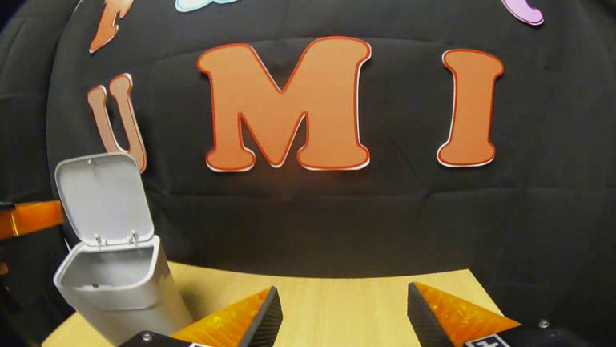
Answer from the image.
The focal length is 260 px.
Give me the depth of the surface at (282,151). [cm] From the lens, the surface at (282,151) is about 53 cm away.
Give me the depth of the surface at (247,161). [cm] From the lens, the surface at (247,161) is about 54 cm away.
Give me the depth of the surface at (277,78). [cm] From the lens, the surface at (277,78) is about 48 cm away.
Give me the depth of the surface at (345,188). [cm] From the lens, the surface at (345,188) is about 55 cm away.
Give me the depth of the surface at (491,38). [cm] From the lens, the surface at (491,38) is about 40 cm away.
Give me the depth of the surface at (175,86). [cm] From the lens, the surface at (175,86) is about 51 cm away.
